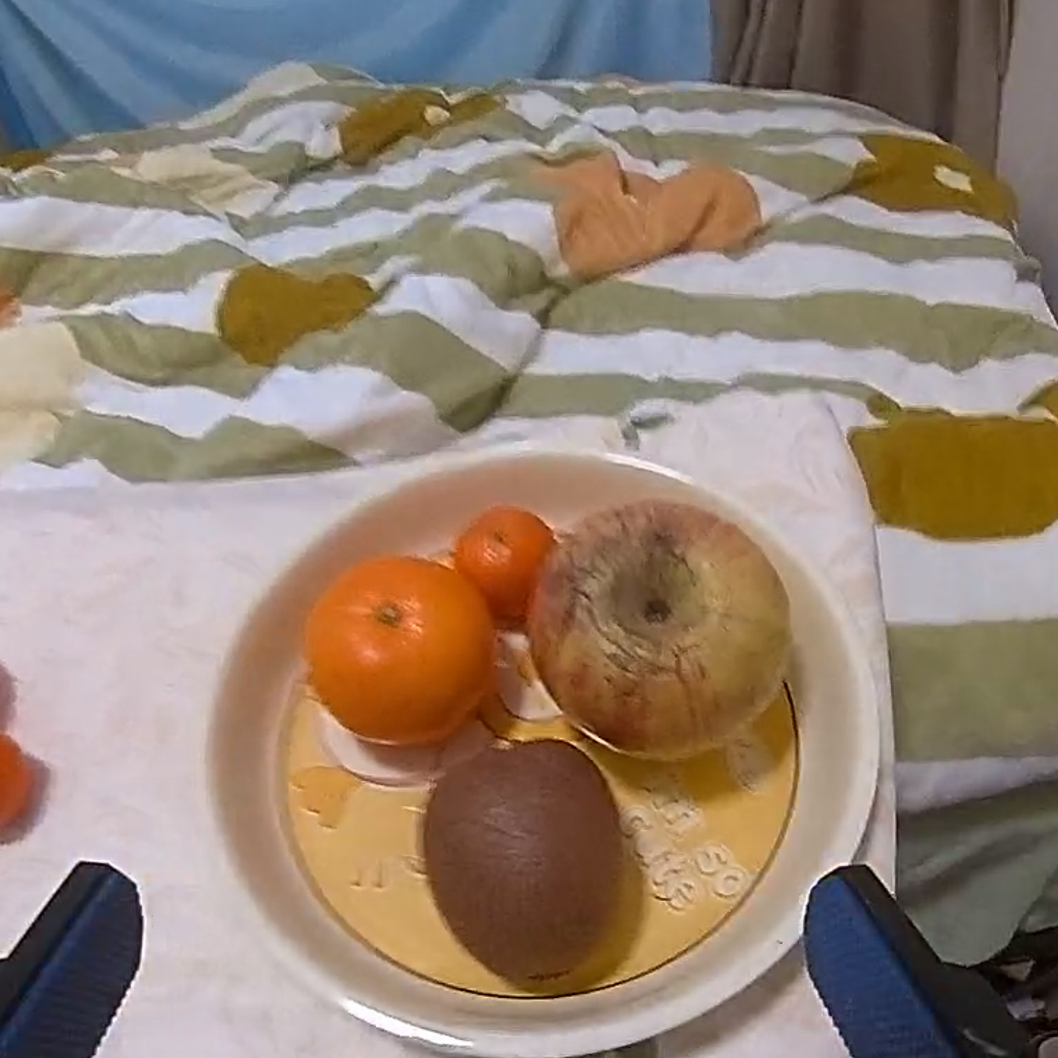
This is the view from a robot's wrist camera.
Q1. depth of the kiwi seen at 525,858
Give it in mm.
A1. 202 mm

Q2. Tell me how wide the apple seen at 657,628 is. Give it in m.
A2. 0.070 m

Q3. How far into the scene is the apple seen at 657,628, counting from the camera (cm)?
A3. 21.4 cm

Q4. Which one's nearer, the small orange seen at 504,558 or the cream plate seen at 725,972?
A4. The cream plate

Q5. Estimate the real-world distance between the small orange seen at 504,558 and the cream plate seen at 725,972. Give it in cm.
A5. 14.3 cm

